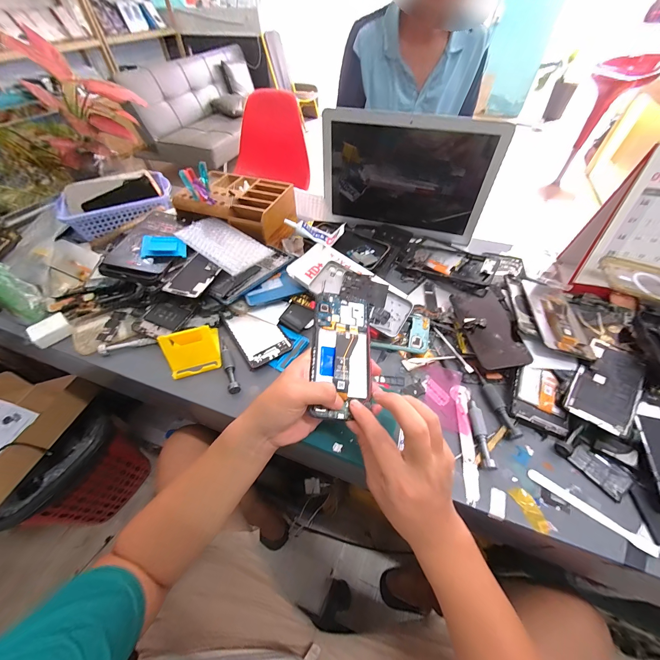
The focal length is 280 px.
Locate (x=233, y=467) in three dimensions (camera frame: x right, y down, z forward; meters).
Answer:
(-0.111, 0.159, 0.328)

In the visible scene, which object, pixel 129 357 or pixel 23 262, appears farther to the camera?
pixel 23 262

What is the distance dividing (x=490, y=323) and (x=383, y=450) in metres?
0.29

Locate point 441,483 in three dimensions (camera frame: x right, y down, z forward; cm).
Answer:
(10.5, 14.5, 26.9)

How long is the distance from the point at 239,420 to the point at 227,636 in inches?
14.15

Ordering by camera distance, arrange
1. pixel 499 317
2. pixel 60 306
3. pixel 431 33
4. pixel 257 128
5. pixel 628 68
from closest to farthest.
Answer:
pixel 499 317 < pixel 60 306 < pixel 431 33 < pixel 257 128 < pixel 628 68

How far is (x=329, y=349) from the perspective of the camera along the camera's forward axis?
0.34 metres

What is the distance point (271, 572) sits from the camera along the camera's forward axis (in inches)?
33.01

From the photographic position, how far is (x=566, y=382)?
38.0 cm

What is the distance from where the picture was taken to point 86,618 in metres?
0.25

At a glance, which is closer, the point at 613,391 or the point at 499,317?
the point at 613,391

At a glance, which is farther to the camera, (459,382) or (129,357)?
(129,357)

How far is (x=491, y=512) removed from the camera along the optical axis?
0.32 m

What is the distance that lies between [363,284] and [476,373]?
22.0 cm

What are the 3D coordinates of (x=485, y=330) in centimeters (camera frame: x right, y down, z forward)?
(23.9, 0.1, 43.8)

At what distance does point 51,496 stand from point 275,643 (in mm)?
637

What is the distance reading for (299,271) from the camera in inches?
19.58

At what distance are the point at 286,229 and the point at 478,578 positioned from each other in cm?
62.4

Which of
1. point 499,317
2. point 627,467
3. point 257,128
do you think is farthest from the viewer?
point 257,128

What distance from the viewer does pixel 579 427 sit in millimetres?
354

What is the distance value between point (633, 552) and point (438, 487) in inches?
8.67

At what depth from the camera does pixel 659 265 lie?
1.461ft

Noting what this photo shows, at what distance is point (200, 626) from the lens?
16.49 inches
